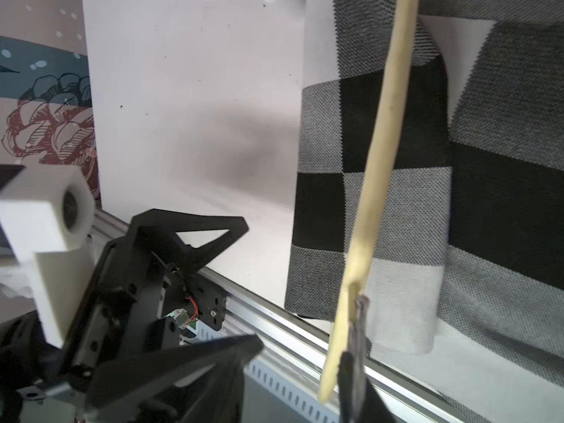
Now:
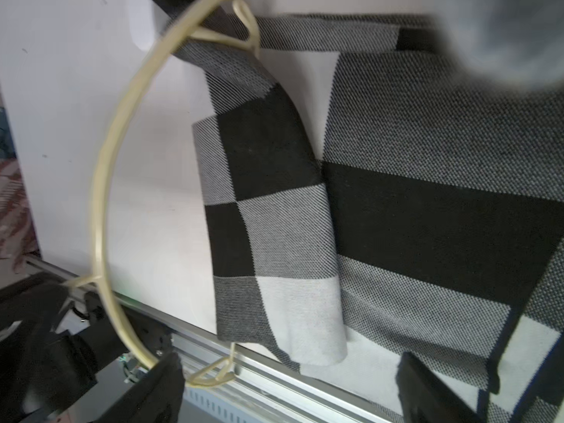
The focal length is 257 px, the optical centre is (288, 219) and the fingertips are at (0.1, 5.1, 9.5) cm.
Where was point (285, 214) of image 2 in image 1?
[396, 193]
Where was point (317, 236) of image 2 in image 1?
[431, 220]
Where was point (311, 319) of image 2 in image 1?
[408, 305]
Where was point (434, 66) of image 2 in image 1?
out of view
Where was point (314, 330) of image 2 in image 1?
[408, 316]
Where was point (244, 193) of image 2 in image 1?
[354, 165]
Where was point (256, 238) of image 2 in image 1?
[354, 214]
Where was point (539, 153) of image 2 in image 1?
out of view
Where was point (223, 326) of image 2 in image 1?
[295, 296]
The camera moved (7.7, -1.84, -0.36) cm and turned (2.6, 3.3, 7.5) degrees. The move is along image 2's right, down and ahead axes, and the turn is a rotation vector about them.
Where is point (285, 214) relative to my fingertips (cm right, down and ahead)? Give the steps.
Match in image 1: (396, 193)
Lens distortion: small
Without the rotation = (396, 193) rotated by (-2.6, -3.3, -7.5) degrees = (375, 193)
Disparity in x = 375 - 285 = 90 px
Pixels from centre = 375 - 288 = 87 px
Depth = (focal length * move right - pixels from centre * move ahead) / disparity = (257 * 7.7 - 87 * (-0.36)) / 90 = (1978.9 - (-31.32)) / 90 = 2010.22 / 90 = 22.3 cm
Right of the camera = (x - centre x) * depth / focal length = (285 - 288) * 22.3 / 257 = -0.3 cm
Down from the camera = (y - centre y) * depth / focal length = (214 - 219) * 22.3 / 257 = -0.4 cm
From the fingertips = (right, down, depth) - fingertips = (-0.3, -0.4, 22.3) - (0.1, 5.1, 9.5) = (-0.4, -5.5, 12.8) cm
Between the fingers? no
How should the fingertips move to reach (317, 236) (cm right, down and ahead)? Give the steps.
Match in image 1: (431, 220)
Lens distortion: small
Without the rotation = (431, 220) rotated by (-2.6, -3.3, -7.5) degrees = (412, 214)
Disparity in x = 412 - 317 = 95 px
Pixels from centre = 412 - 288 = 124 px
Depth = (focal length * move right - pixels from centre * move ahead) / disparity = (257 * 7.7 - 124 * (-0.36)) / 95 = (1978.9 - (-44.64)) / 95 = 2023.54 / 95 = 21.3 cm
Right of the camera = (x - centre x) * depth / focal length = (317 - 288) * 21.3 / 257 = 2.4 cm
Down from the camera = (y - centre y) * depth / focal length = (236 - 219) * 21.3 / 257 = 1.4 cm
From the fingertips = (right, down, depth) - fingertips = (2.4, 1.4, 21.3) - (0.1, 5.1, 9.5) = (2.3, -3.7, 11.8) cm
Between the fingers? no
